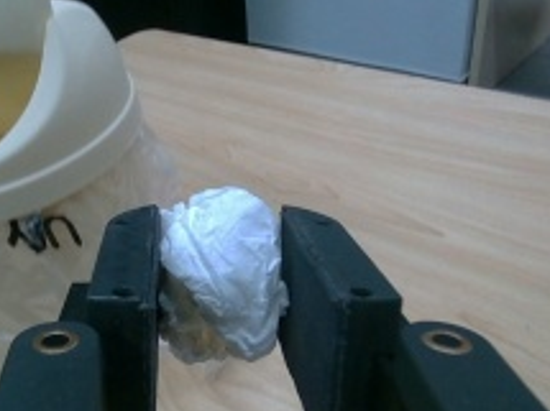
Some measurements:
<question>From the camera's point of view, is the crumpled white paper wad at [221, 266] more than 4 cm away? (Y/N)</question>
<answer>Y</answer>
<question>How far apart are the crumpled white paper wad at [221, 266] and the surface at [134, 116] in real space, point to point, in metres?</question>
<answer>0.168 m</answer>
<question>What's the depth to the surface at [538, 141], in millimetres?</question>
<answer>429 mm</answer>
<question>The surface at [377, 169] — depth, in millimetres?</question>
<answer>418 mm</answer>
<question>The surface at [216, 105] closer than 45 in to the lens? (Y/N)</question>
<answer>Y</answer>
